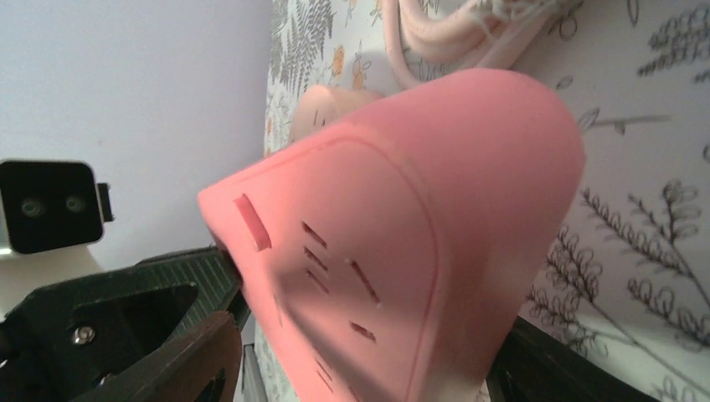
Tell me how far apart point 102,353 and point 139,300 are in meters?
0.03

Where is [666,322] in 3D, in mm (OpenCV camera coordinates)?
(61, 23, 70)

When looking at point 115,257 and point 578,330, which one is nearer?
point 578,330

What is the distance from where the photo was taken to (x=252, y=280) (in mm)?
122

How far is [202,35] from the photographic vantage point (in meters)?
0.45

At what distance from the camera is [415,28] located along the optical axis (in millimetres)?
138

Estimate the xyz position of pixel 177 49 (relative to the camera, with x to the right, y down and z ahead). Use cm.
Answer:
(-22.3, -19.2, 44.4)

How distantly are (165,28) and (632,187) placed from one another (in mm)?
509

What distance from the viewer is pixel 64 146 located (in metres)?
0.42

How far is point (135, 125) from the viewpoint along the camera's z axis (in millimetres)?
444

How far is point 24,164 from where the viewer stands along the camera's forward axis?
0.515 ft

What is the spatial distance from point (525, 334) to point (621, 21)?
72 millimetres

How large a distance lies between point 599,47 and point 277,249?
0.09m

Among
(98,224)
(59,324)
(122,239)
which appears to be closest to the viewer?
(59,324)

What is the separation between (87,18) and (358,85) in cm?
39.4

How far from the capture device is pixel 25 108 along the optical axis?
399mm

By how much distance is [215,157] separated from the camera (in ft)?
1.59

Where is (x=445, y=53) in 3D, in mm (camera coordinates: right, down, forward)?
(30, -51, 121)

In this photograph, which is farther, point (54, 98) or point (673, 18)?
point (54, 98)

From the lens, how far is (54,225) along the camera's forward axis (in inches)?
6.48

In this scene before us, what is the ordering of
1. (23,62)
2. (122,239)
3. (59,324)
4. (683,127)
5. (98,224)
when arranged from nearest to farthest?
(683,127), (59,324), (98,224), (23,62), (122,239)

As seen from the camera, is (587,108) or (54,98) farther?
(54,98)
